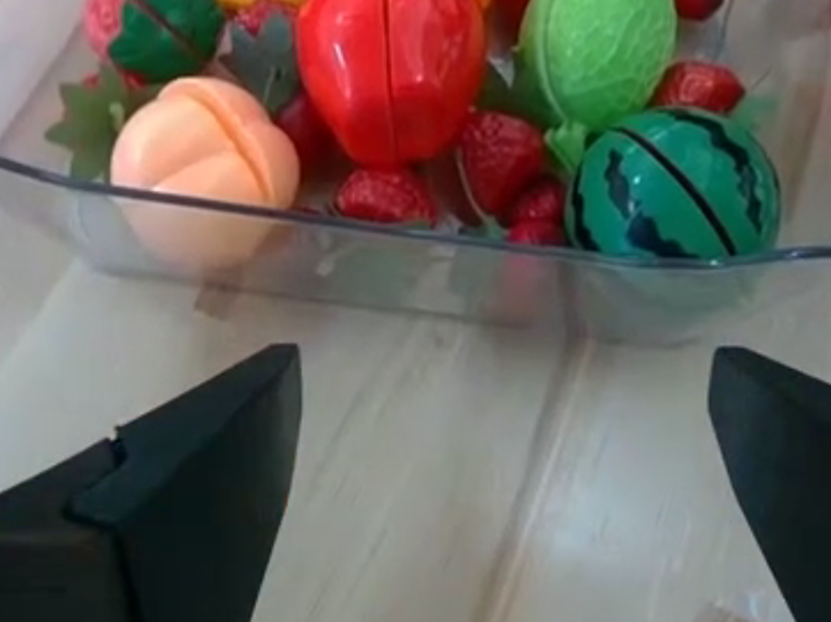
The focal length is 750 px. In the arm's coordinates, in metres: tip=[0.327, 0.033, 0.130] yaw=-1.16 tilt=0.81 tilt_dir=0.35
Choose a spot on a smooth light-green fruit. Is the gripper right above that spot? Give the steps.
Smooth light-green fruit: pixel (597, 51)
Where the gripper would land: (449, 500)
Offset right in the image ≈ 0.043 m
Offset up in the image ≈ 0.126 m
Image right, in the arm's axes = (cos(yaw), sin(yaw)) = (cos(-1.16), sin(-1.16)) = (0.399, -0.917)
Image up, in the arm's axes = (-sin(yaw), cos(yaw)) = (0.917, 0.399)
Move = offset right × image right + offset up × image up = 0.043 × (0.399, -0.917) + 0.126 × (0.917, 0.399) = (0.133, 0.011) m
Goal = tip + move = (0.327, 0.033) + (0.133, 0.011) = (0.460, 0.044) m
Length of the move = √(0.133² + 0.011²) = 0.133 m
Lined up (within 0.02 m)? 0.133 ≥ 0.02, so no
